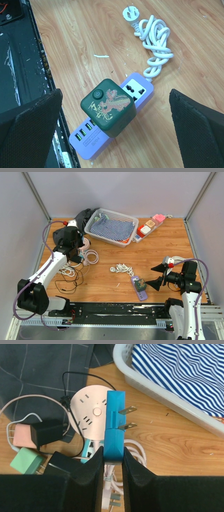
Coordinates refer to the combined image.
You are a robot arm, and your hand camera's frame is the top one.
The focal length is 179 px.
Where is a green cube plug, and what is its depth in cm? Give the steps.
Location: (108, 106)
Endpoints: (95, 122), (125, 92)
Apparent size = sqrt((125 - 95)^2 + (122 - 92)^2) = 42 px
Real size: about 5.4 cm
Depth = focal length * real size / apparent size = 179 * 5.4 / 42 = 23.0 cm
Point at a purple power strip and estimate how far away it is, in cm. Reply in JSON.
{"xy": [140, 89], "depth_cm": 29.9}
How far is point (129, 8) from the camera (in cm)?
36.0
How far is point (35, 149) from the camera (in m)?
0.105
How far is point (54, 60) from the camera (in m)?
0.388
